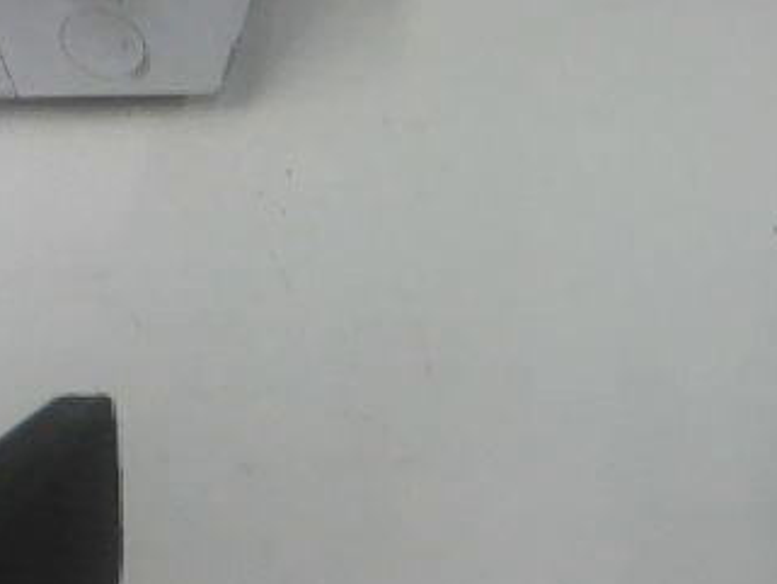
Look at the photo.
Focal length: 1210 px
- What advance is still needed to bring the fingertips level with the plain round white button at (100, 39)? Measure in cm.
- 40.8 centimeters.
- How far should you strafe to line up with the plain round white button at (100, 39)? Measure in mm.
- Left: 154 millimeters.
